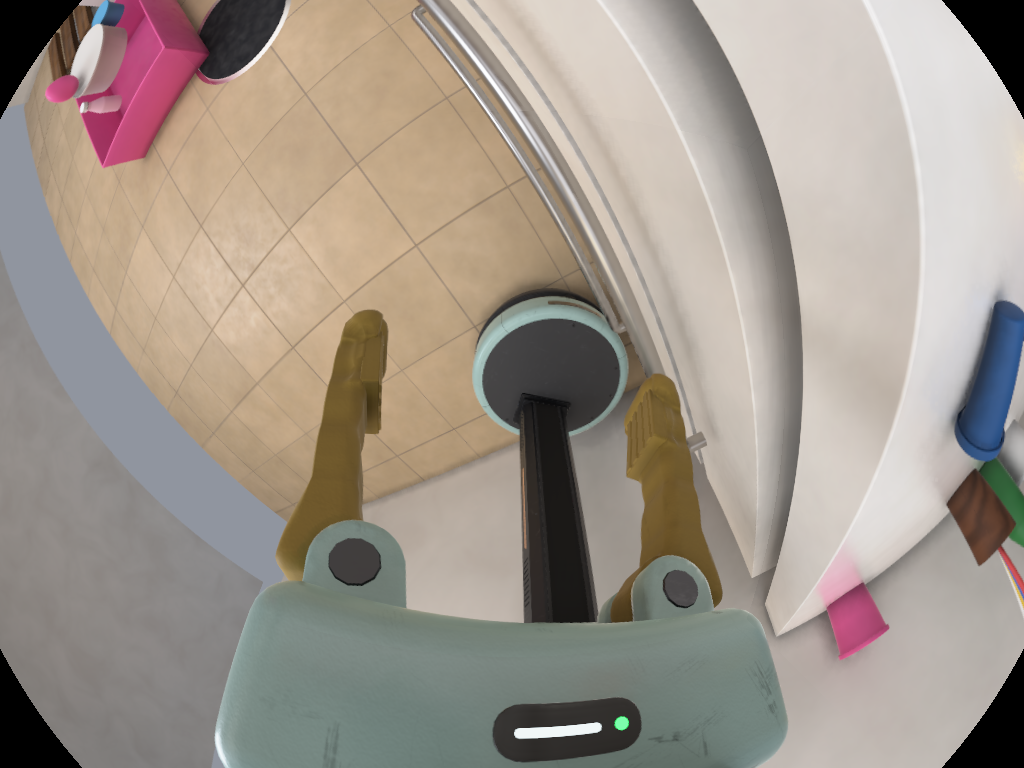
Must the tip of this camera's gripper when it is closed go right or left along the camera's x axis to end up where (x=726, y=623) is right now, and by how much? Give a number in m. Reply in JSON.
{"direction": "right", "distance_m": 0.035}

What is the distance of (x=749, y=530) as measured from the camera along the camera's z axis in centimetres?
38.3

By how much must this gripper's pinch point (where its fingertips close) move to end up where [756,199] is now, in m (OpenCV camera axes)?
(0.138, -0.100, 0.008)

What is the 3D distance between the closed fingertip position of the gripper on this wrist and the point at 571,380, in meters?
0.788

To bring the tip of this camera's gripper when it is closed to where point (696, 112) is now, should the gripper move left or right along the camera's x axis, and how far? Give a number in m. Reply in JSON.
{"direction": "right", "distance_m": 0.093}

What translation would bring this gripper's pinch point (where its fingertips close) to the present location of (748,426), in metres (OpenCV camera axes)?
(0.209, 0.043, 0.123)

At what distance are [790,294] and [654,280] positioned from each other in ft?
0.701

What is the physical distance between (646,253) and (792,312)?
0.639 feet

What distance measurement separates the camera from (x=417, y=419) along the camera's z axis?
48.96 inches

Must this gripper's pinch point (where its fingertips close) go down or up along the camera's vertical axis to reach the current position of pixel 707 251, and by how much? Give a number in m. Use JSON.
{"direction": "up", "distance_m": 0.080}

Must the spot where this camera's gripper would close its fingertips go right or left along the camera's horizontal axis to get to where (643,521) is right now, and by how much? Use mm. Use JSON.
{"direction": "right", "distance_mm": 38}

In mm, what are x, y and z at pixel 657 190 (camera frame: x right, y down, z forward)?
(105, -139, 209)

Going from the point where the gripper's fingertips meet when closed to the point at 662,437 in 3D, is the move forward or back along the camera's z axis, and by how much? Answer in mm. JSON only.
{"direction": "back", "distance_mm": 31}

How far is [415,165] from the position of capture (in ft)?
2.515

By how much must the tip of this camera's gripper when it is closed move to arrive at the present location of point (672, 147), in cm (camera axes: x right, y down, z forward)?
(8.7, -12.5, 1.1)

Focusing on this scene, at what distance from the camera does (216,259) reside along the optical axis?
857 millimetres

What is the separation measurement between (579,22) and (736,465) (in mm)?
454

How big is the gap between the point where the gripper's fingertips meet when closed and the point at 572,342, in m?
0.731

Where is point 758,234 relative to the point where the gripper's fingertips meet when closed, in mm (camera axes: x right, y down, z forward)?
(144, -83, 20)

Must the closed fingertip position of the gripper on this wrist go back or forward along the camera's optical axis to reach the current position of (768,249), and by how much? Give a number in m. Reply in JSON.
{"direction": "forward", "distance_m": 0.024}
